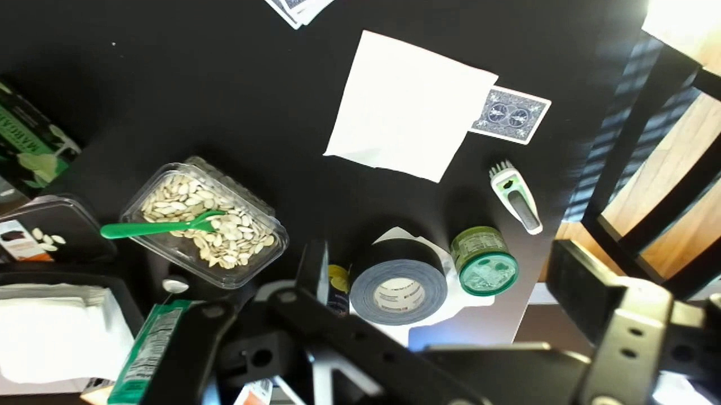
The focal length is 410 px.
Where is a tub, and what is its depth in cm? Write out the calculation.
Pixel: (178, 245)
Edge pixels: (144, 184), (266, 265)
Size in the image = √((266 - 144)² + (265 - 184)²) = 146 px
True size ≈ 18.0 cm
Distance = focal length × true size / size in the image = 410 × 18.0 / 146 = 50.5 cm
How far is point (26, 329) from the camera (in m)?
0.59
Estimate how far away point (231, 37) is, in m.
0.45
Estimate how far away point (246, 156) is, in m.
0.54
